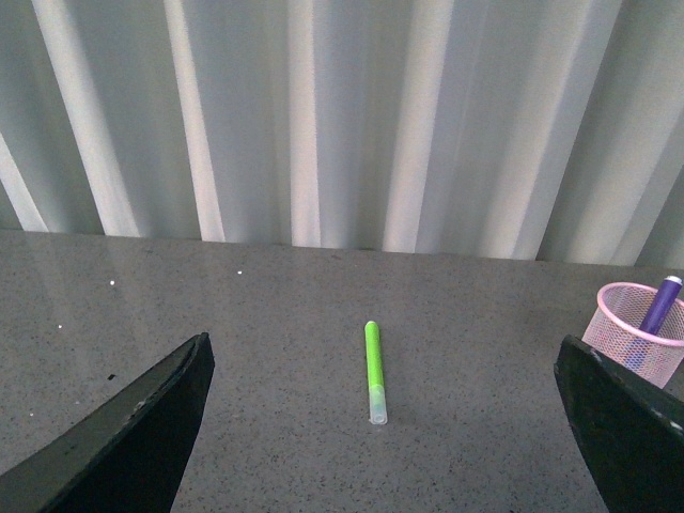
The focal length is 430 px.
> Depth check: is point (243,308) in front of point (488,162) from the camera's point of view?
Yes.
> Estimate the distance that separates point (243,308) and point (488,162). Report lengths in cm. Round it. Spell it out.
Forty-one centimetres.
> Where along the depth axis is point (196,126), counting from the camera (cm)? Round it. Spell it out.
Fifty-six centimetres.
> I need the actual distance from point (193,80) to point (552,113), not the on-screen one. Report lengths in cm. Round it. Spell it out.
Forty-six centimetres.
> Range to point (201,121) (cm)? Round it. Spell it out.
Fifty-six centimetres.
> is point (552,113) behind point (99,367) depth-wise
Yes.
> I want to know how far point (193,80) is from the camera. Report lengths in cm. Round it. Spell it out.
Fifty-three centimetres.
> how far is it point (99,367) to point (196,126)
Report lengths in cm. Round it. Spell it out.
Thirty-two centimetres.
